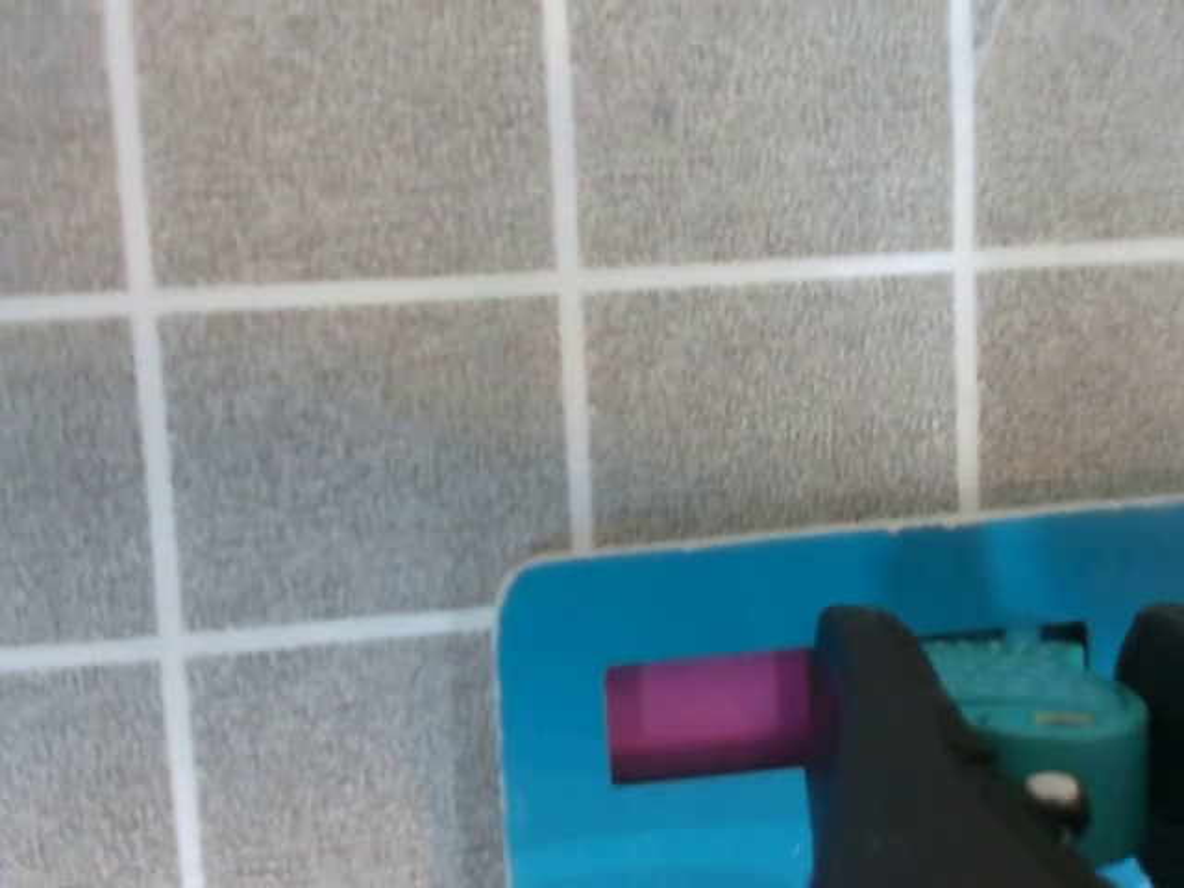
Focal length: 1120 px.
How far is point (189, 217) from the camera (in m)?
0.124
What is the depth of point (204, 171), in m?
0.124
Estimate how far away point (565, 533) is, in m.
0.130
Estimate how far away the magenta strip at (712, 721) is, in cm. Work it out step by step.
True size ≈ 1.4 cm
Opposite edges: (706, 658), (717, 774)
Apparent size = √((717 − 706)² + (774 − 658)²) = 117 px
Depth = focal length × true size ÷ apparent size = 1120 × 1.4 ÷ 117 = 13.4 cm
